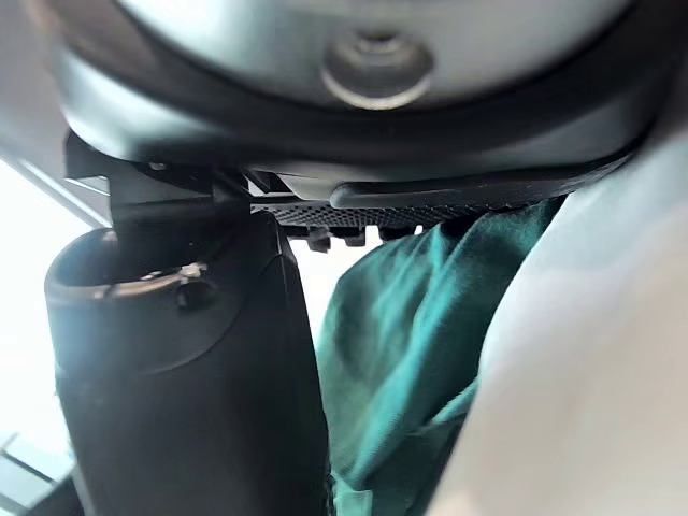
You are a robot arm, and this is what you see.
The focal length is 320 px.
(1) Estimate the extra distance from the camera to point x=510, y=311 compared with point x=563, y=413. (Unit: inches) No need to be exact.
Solution: approx. 1 in
(2) Length of the straight line joining point x=421, y=155 and point x=664, y=151 in inches? No need to be exact.
Solution: approx. 2 in
(3) What's the depth to point x=433, y=69 in inches? No need to be exact.
Solution: approx. 2 in
(4) Any idea how far point x=209, y=217 is from point x=614, y=363 in inches? No need to be exact.
Solution: approx. 3 in
(5) From this vantage point, how far off is point x=421, y=155 in inches? No need to be exact.
Solution: approx. 2 in
(6) Please determine how far apart point x=563, y=413 and point x=433, y=69 are. (Unit: inches) No need to be exact.
Solution: approx. 3 in
